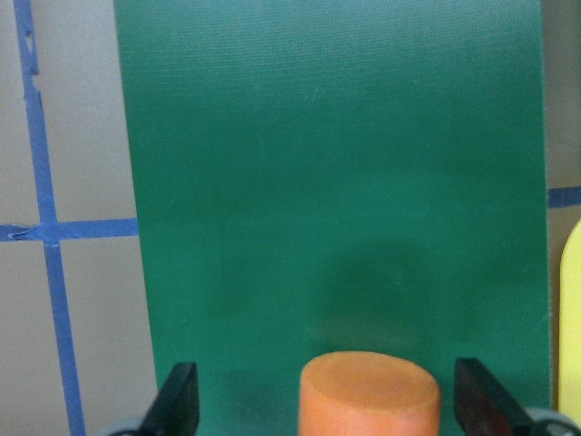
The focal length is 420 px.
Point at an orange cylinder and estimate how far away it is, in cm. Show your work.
Position in the image: (356, 392)
Opposite edges: (300, 393), (438, 393)
Apparent size = 438 - 300 = 138 px
Physical size ≈ 4.5 cm
Distance from the camera = focal length * physical size / apparent size = 420 * 4.5 / 138 = 13.7 cm
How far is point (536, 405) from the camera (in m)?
0.15
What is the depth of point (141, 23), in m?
0.15
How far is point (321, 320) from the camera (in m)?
0.16
